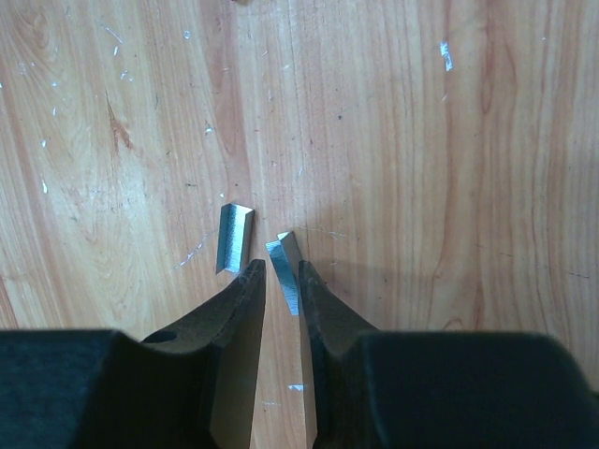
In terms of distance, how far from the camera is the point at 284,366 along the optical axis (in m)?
0.183

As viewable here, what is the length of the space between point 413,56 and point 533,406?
0.120 meters

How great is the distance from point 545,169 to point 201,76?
136 mm

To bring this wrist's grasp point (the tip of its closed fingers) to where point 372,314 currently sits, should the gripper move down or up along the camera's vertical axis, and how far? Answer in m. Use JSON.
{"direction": "down", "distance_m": 0.021}

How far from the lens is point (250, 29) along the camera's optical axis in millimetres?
141

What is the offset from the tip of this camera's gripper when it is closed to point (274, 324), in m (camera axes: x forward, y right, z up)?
(0.029, -0.004, -0.030)

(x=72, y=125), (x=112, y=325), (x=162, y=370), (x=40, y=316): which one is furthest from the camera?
(x=40, y=316)

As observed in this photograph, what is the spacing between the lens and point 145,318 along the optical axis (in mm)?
211

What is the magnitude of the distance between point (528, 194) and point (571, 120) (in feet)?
0.084

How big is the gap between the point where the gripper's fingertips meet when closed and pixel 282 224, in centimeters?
2.2

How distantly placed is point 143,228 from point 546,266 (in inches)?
7.12

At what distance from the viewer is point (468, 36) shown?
0.383 ft

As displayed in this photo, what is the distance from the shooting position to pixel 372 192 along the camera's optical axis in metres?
0.143

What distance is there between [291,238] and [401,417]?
0.130 m

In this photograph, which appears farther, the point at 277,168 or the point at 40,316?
the point at 40,316

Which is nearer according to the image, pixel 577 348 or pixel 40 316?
pixel 577 348

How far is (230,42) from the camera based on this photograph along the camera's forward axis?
0.478 ft

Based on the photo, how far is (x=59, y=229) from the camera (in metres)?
0.215

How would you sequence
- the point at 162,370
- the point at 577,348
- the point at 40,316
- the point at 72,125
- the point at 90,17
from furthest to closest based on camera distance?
the point at 40,316 > the point at 72,125 > the point at 90,17 > the point at 577,348 > the point at 162,370

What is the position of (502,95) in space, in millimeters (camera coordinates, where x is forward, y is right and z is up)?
(118, 67, 41)

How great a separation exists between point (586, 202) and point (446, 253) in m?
0.047

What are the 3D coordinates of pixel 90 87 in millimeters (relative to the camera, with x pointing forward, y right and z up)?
(178, -102, 66)

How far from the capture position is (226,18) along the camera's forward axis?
0.471 feet

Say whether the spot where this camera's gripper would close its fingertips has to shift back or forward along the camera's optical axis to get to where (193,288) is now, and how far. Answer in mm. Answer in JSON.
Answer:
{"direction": "forward", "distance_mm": 42}

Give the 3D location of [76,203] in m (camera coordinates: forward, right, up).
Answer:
(0.204, -0.125, 0.011)

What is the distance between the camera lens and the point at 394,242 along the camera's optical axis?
145 millimetres

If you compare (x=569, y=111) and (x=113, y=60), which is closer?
(x=569, y=111)
